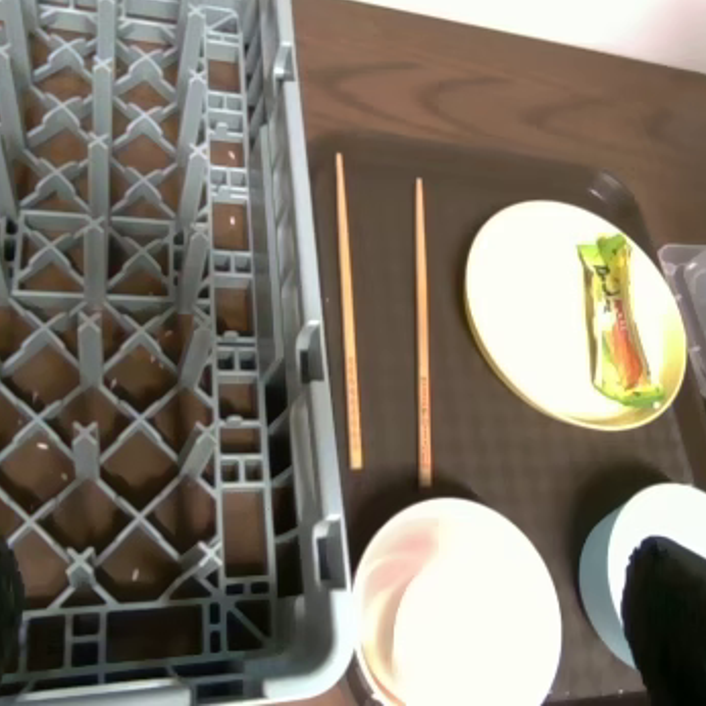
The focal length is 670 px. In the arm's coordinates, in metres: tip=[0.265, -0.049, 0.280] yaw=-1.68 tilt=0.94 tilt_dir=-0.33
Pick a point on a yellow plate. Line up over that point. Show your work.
Yellow plate: pixel (527, 298)
Going straight down, the gripper lands at: (152, 633)
Offset right in the picture ≈ 0.249 m
Offset up in the picture ≈ 0.236 m
Picture right, in the arm's axes = (cos(yaw), sin(yaw)) = (cos(-1.68), sin(-1.68)) = (-0.109, -0.994)
Picture up, in the arm's axes = (-sin(yaw), cos(yaw)) = (0.994, -0.109)
Move = offset right × picture right + offset up × picture up = 0.249 × (-0.109, -0.994) + 0.236 × (0.994, -0.109) = (0.207, -0.273) m
Goal = tip + move = (0.265, -0.049) + (0.207, -0.273) = (0.472, -0.322) m
Distance to move = √(0.207² + (-0.273)²) = 0.343 m
Lined up before the move (within 0.02 m)? 0.343 ≥ 0.02, so no
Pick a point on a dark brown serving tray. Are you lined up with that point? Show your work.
Dark brown serving tray: pixel (549, 472)
Going straight down, the gripper lands at: (152, 633)
Offset right in the picture ≈ 0.251 m
Offset up in the picture ≈ 0.105 m
Picture right, in the arm's axes = (cos(yaw), sin(yaw)) = (cos(-1.68), sin(-1.68)) = (-0.109, -0.994)
Picture up, in the arm's axes = (-sin(yaw), cos(yaw)) = (0.994, -0.109)
Move = offset right × picture right + offset up × picture up = 0.251 × (-0.109, -0.994) + 0.105 × (0.994, -0.109) = (0.077, -0.261) m
Goal = tip + move = (0.265, -0.049) + (0.077, -0.261) = (0.342, -0.310) m
Distance to move = √(0.077² + (-0.261)²) = 0.272 m
Lined up (within 0.02 m)? 0.272 ≥ 0.02, so no
